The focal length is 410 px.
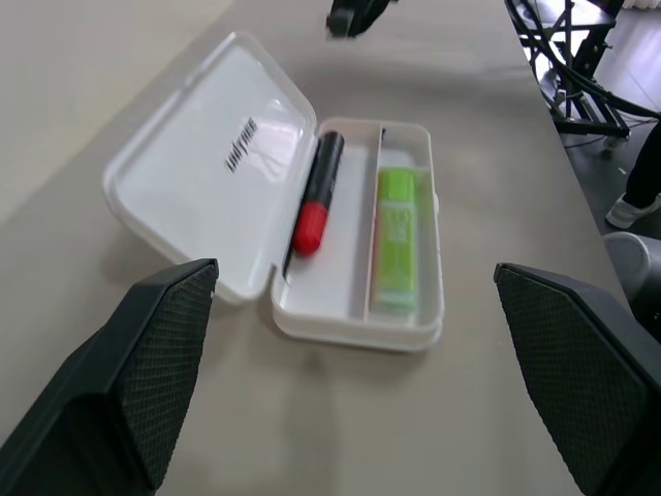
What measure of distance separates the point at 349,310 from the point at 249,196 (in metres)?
0.085

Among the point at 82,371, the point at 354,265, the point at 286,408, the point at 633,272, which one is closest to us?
the point at 82,371

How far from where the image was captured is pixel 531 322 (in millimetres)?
87

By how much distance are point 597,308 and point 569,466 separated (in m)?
0.029

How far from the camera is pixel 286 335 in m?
0.201

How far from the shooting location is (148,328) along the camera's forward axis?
6.6cm

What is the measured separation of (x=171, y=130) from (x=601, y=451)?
0.202m

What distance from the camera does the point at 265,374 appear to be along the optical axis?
183mm

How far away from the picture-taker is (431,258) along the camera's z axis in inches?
9.10

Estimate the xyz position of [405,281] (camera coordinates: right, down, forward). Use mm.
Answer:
(39, 17, 214)

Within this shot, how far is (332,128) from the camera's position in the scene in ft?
1.051

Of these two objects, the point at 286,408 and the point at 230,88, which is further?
the point at 230,88

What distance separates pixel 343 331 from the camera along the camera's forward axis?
19.3 centimetres

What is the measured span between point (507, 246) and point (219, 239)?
6.61 inches

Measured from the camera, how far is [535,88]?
1.311 ft

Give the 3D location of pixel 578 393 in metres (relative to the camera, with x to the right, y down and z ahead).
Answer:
(0.043, 0.025, 0.069)

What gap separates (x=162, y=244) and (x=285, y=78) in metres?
0.182

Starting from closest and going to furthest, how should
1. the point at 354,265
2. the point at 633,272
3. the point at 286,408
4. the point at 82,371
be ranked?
the point at 82,371 < the point at 286,408 < the point at 354,265 < the point at 633,272

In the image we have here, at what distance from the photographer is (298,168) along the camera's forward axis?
0.272 m

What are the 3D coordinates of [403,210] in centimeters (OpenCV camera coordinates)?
(4.5, -2.4, 25.1)

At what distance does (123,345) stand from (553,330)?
0.250ft

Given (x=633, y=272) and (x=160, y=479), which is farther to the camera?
(x=633, y=272)

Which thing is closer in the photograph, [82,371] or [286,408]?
[82,371]
